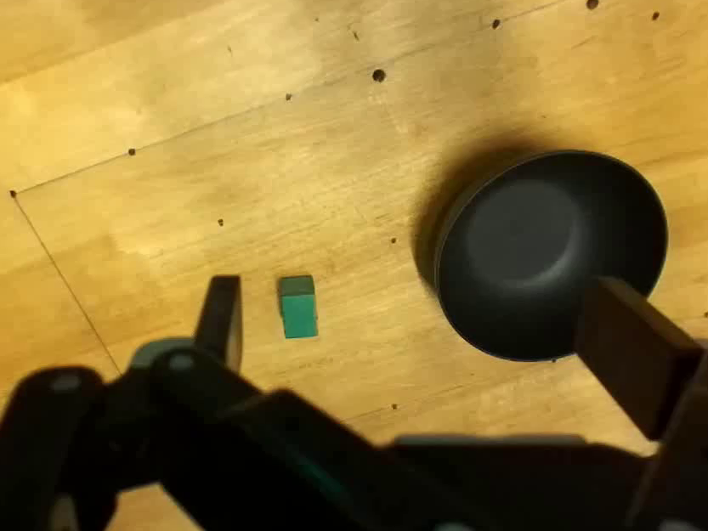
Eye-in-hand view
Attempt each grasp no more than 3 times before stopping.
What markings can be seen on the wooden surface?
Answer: Wood grain, dark holes and thin lines
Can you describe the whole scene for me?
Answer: A robot gripper with dark, blurry parts is seen over a light wooden surface. A small teal-green block sits on the wood, and an empty black bowl is off to the right.
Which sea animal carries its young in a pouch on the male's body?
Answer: The seahorse
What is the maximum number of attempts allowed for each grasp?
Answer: Each grasp may be attempted at most 3 times.
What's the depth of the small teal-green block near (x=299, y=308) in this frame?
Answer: Around 20.7 inches.
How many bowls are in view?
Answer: One bowl
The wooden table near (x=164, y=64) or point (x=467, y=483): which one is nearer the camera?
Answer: Point (x=467, y=483), I think.
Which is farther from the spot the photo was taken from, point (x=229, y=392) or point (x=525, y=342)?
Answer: Point (x=525, y=342) lies farther out.
